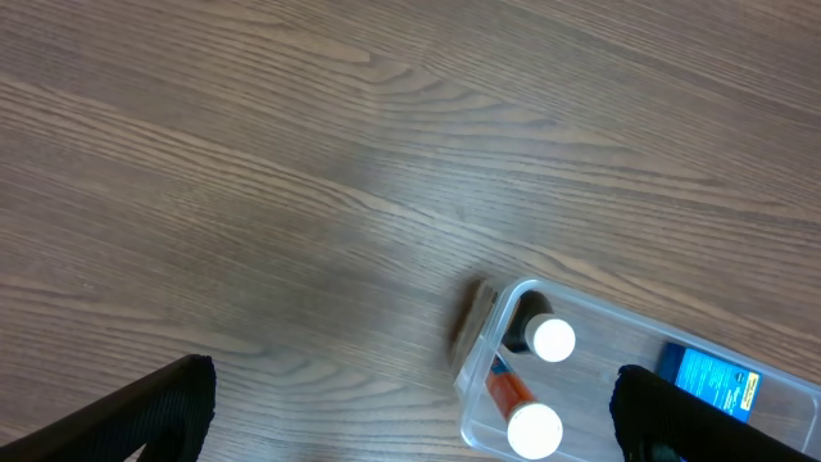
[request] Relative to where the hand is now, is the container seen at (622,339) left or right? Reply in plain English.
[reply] Compared with the jaws, the container seen at (622,339) is off to the right.
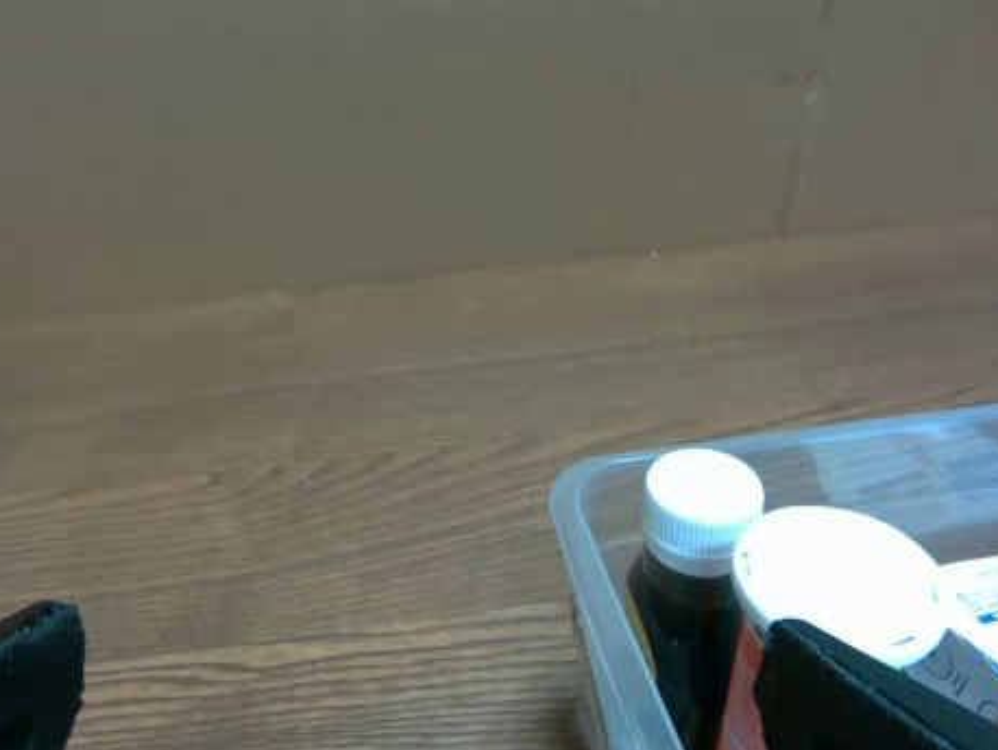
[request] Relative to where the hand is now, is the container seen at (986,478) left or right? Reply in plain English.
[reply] Compared with the jaws, the container seen at (986,478) is off to the right.
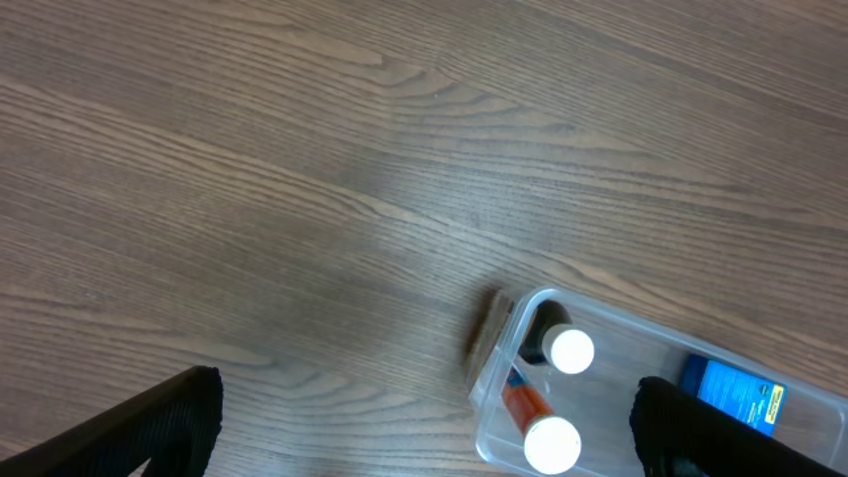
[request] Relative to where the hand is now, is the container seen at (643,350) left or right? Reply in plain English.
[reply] Compared with the jaws, the container seen at (643,350) is off to the right.
